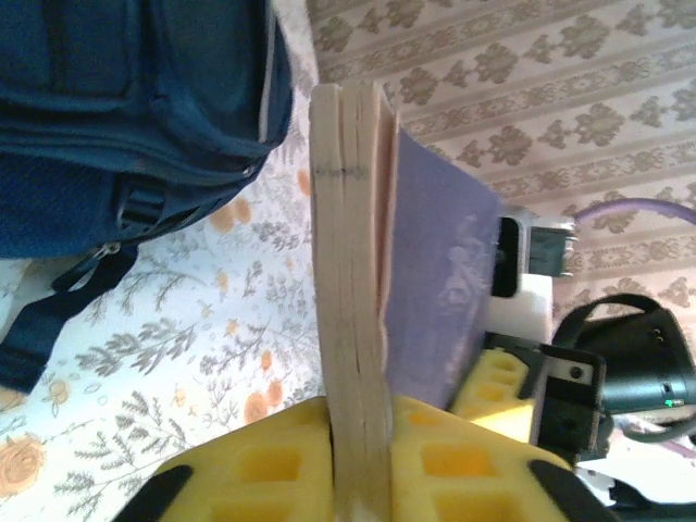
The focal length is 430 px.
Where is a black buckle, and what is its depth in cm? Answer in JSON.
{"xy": [141, 200], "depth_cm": 25.8}
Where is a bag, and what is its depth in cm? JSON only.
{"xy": [146, 109], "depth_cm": 22.9}
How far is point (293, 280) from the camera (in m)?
0.541
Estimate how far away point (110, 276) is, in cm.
27.5
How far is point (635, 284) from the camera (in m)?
0.674
